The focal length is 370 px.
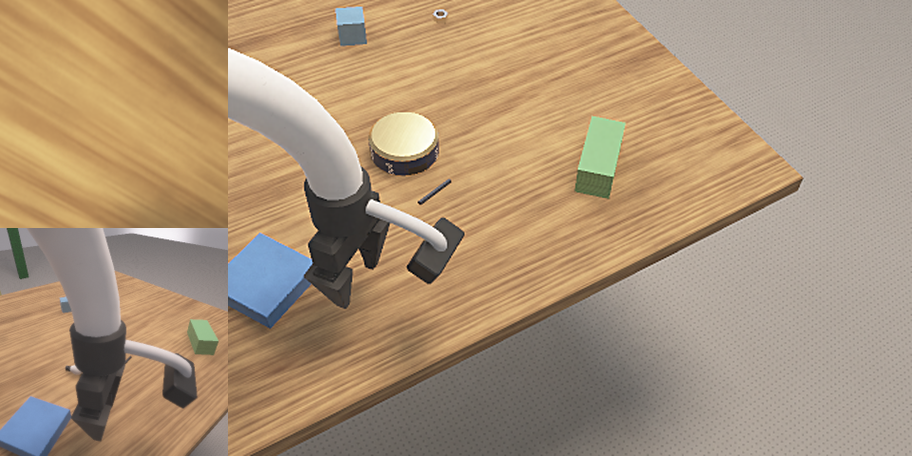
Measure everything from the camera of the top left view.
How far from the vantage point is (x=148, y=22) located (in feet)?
0.419

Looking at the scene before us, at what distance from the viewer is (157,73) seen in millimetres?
133

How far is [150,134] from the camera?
14.2 cm

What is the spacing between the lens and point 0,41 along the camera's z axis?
137 millimetres

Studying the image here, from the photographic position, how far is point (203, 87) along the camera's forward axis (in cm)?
13.3

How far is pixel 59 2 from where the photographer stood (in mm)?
130
